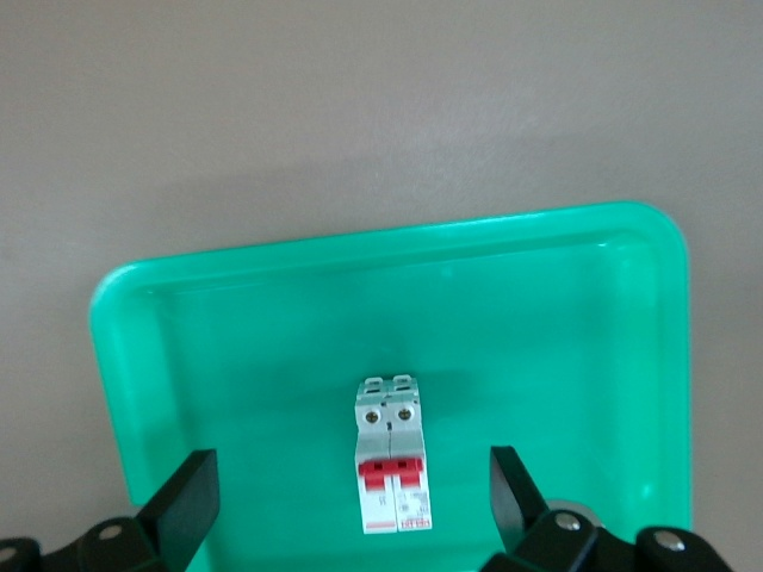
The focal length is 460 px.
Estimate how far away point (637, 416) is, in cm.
27.6
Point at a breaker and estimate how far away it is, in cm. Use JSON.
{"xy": [390, 455], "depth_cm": 22.7}
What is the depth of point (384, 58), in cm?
25.5
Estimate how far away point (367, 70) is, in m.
0.256
